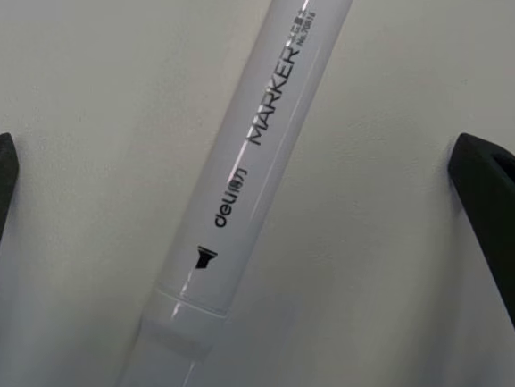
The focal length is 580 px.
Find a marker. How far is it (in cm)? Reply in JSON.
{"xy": [191, 299], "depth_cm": 11.6}
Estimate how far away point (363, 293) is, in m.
0.128
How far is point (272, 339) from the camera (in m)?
0.128
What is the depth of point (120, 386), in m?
0.120
